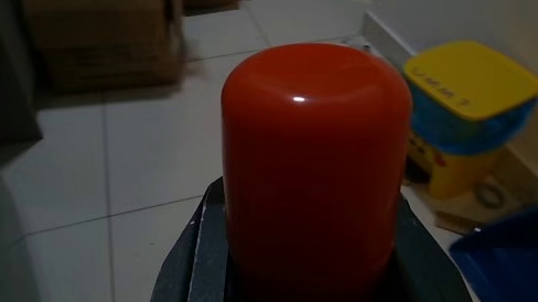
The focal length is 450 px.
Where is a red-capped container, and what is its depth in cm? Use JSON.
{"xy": [315, 115], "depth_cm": 5.9}
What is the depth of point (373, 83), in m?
0.06
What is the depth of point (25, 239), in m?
0.92
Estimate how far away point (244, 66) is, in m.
0.07
